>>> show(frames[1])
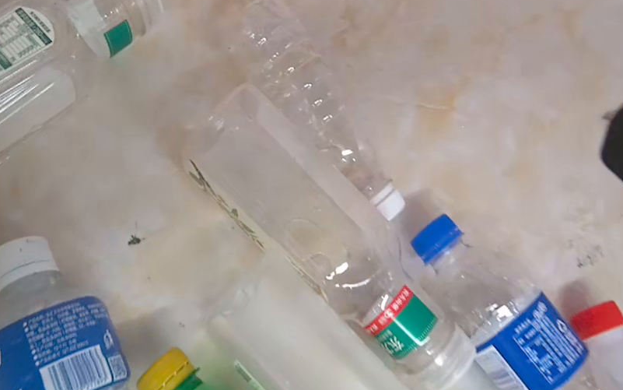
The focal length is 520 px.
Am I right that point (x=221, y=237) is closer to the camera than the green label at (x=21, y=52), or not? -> No
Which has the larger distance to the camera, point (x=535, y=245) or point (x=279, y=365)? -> point (x=535, y=245)
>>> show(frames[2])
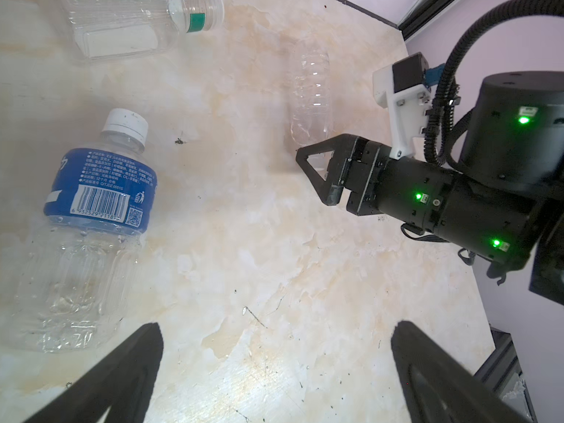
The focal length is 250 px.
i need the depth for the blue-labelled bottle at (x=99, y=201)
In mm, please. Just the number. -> 157
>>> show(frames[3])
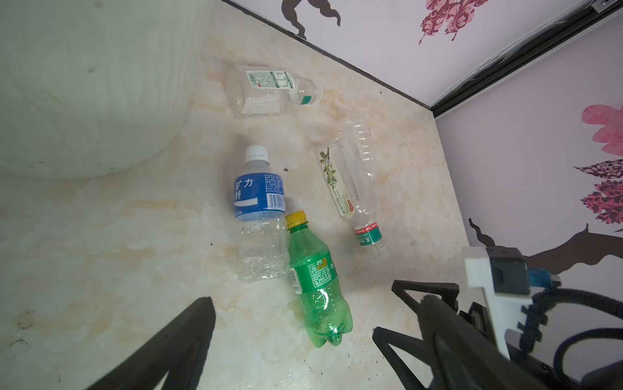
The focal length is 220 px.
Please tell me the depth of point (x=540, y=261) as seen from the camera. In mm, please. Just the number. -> 548
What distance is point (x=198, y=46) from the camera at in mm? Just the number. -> 180
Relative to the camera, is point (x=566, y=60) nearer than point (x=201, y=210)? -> No
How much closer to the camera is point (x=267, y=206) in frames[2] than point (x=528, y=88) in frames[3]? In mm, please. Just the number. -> 296
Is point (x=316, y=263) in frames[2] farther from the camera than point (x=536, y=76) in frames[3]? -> No
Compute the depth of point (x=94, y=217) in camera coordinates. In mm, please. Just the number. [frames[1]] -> 330
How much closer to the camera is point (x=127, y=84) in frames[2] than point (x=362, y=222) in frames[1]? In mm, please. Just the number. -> 72
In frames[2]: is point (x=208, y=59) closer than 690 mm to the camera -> Yes
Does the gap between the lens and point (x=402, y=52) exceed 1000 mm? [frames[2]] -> No
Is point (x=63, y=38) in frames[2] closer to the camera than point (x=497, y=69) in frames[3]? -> Yes
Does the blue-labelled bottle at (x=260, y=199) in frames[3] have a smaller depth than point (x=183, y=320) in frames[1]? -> Yes
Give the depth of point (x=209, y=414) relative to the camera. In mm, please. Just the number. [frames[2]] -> 229
